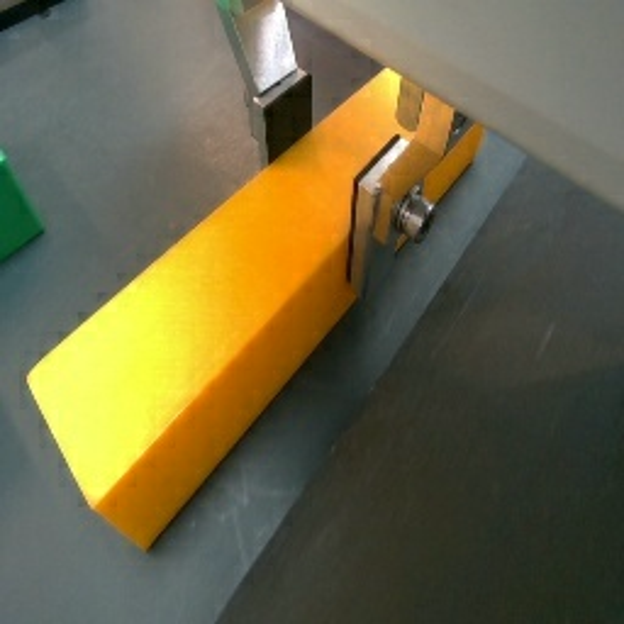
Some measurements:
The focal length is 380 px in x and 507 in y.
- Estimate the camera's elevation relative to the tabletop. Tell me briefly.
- The camera is 13.0 centimeters above the tabletop.
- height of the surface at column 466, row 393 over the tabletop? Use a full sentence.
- Measured up from the tabletop, the surface at column 466, row 393 is at 3.5 centimeters.
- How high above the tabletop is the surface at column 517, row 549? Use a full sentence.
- Measured up from the tabletop, the surface at column 517, row 549 is at 5.4 centimeters.
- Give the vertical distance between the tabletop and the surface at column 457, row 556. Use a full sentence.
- Measured up from the tabletop, the surface at column 457, row 556 is at 4.7 centimeters.
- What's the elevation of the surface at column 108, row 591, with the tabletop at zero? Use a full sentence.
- The surface at column 108, row 591 is 0.0 centimeters above the tabletop.
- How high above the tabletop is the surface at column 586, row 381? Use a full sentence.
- Relative to the tabletop, the height of the surface at column 586, row 381 is 5.5 centimeters.
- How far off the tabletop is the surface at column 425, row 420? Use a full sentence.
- Measured up from the tabletop, the surface at column 425, row 420 is at 3.0 centimeters.
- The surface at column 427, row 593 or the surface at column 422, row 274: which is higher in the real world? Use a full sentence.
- Of the surface at column 427, row 593 and the surface at column 422, row 274, the surface at column 427, row 593 is higher.
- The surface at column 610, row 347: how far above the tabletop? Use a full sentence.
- Relative to the tabletop, the height of the surface at column 610, row 347 is 5.7 centimeters.
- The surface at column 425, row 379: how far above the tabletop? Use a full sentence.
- The surface at column 425, row 379 is 2.4 centimeters above the tabletop.
